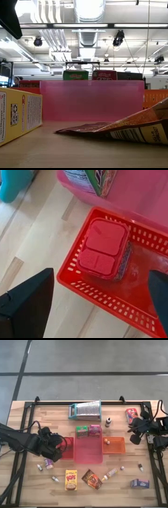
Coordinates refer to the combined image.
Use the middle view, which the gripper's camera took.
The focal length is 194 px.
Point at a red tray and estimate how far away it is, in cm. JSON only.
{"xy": [81, 288], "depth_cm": 25.5}
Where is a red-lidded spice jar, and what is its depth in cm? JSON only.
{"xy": [101, 248], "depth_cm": 21.6}
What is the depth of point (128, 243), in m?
0.252
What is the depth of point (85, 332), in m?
0.282
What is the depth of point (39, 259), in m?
0.328
